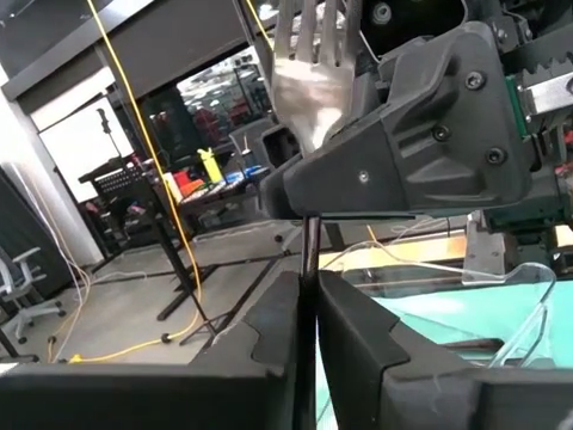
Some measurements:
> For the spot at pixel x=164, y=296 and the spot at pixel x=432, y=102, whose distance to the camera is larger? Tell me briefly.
the spot at pixel x=164, y=296
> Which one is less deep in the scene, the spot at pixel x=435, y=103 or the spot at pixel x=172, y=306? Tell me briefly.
The spot at pixel x=435, y=103, it seems.
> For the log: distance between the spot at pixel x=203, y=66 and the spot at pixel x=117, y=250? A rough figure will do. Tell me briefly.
About 258 cm apart.
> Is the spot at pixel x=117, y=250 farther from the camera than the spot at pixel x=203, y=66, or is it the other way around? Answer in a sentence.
The spot at pixel x=117, y=250 is deeper.
